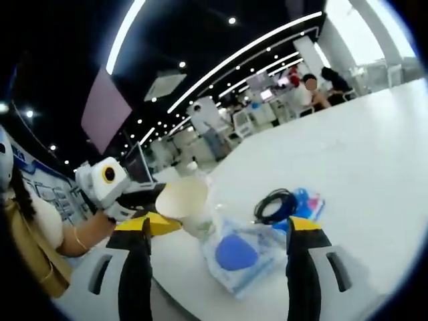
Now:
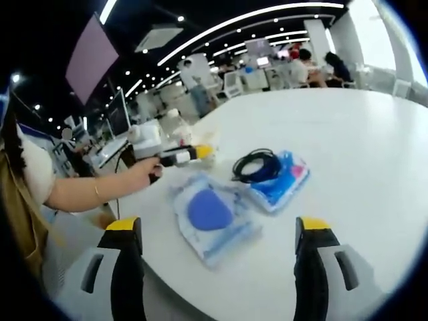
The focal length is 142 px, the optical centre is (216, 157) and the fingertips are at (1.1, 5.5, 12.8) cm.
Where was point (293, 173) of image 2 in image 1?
[309, 206]
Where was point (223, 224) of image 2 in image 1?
[249, 263]
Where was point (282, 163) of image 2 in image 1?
[298, 199]
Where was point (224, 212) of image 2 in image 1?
[249, 252]
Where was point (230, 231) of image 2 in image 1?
[256, 268]
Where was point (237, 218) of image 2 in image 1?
[261, 256]
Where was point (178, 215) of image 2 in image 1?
[207, 259]
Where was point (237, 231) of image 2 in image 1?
[263, 267]
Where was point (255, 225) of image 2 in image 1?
[278, 260]
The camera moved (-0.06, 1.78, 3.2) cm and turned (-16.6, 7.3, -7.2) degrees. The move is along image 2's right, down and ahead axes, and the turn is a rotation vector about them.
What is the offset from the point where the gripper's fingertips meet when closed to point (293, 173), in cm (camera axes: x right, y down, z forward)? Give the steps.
Match in image 1: (309, 206)
Lens distortion: too large to triangulate
Depth ≈ 25.7 cm
Right of the camera ≈ 15.4 cm
Down from the camera ≈ 3.1 cm
Offset = (right, down, depth) - fingertips = (15.4, 3.1, 25.7) - (1.1, 5.5, 12.8) = (14.3, -2.4, 12.9) cm
Between the fingers? no
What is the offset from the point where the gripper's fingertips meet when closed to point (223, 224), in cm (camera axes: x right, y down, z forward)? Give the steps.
Match in image 1: (249, 263)
Lens distortion: too large to triangulate
Depth ≈ 22.1 cm
Right of the camera ≈ 1.0 cm
Down from the camera ≈ 11.2 cm
Offset = (right, down, depth) - fingertips = (1.0, 11.2, 22.1) - (1.1, 5.5, 12.8) = (-0.1, 5.7, 9.3) cm
Between the fingers? no
